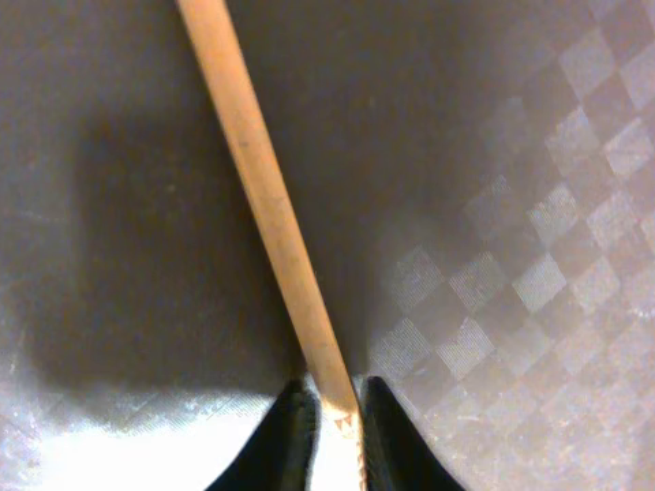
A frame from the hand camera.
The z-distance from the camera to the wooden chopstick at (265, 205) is 87 millimeters.
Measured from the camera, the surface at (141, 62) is 80 millimeters away.
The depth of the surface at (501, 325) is 111 millimeters.
